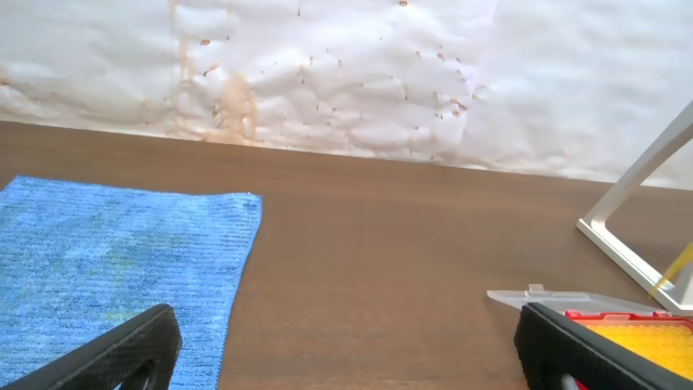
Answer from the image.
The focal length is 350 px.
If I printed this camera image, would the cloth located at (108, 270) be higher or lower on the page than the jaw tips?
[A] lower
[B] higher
B

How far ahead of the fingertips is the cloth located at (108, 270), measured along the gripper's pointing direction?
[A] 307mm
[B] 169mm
B

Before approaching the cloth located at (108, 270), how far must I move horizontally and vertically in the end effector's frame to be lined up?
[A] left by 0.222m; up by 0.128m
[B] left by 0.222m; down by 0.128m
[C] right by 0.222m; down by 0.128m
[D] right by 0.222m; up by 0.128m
B

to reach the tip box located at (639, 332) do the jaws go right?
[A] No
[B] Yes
B

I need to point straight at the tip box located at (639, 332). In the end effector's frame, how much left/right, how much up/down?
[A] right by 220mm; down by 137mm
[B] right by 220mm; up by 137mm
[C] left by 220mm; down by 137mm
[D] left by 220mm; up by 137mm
A

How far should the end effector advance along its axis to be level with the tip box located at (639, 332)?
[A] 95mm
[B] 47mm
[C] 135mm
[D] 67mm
C

